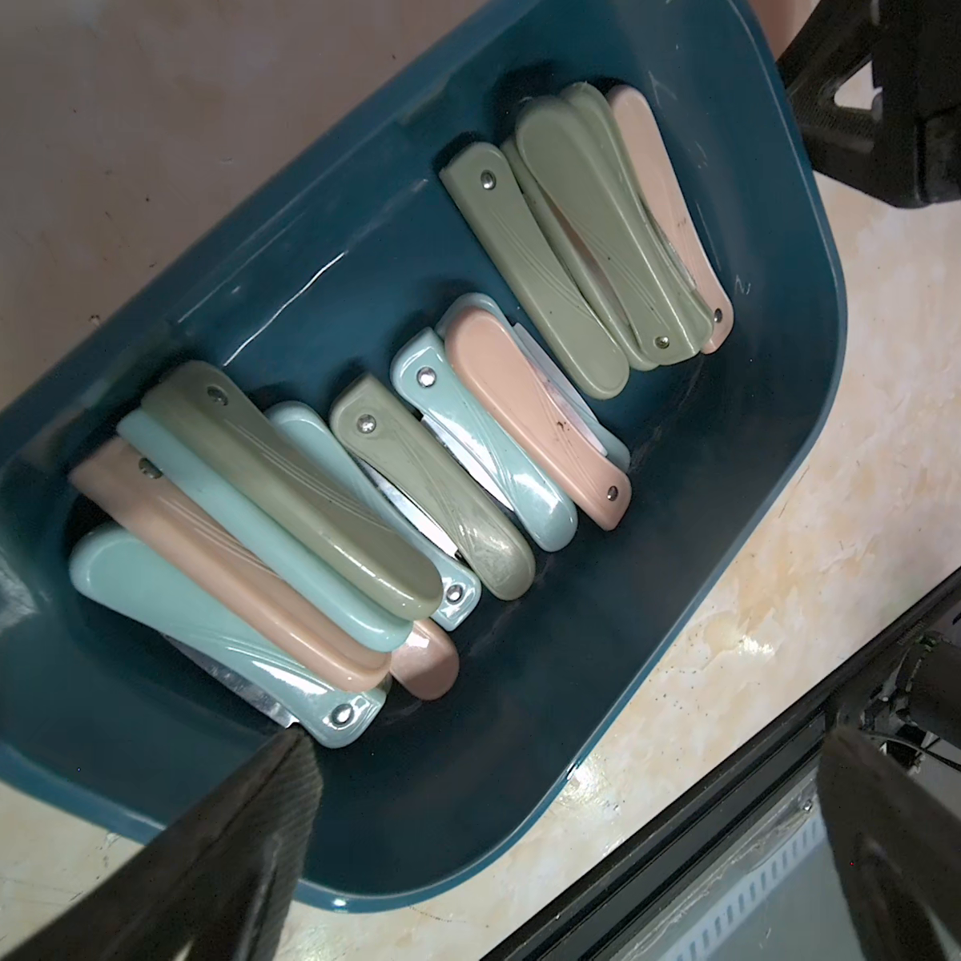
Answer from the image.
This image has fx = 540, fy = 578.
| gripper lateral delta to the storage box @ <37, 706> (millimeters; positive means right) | -109 |
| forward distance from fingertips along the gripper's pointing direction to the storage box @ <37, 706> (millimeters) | 17 |
